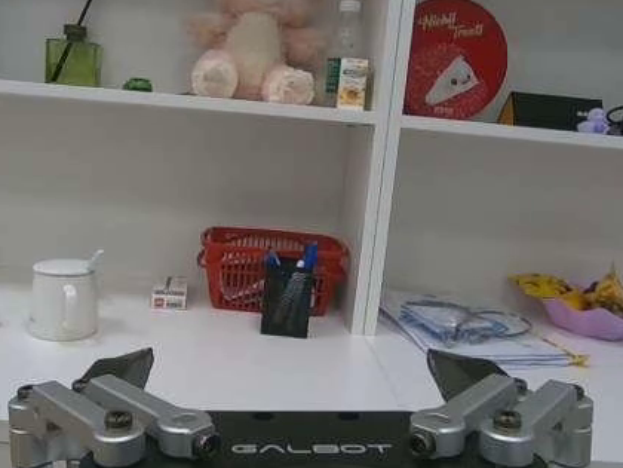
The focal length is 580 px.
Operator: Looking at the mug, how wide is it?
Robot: In reality, the mug is 8.8 cm wide.
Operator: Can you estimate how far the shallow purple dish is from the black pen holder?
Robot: The real-world distance between the black pen holder and the shallow purple dish is approximately 53.4 cm.
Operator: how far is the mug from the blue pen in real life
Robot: The straight-line distance between the blue pen and the mug is 35.7 cm.
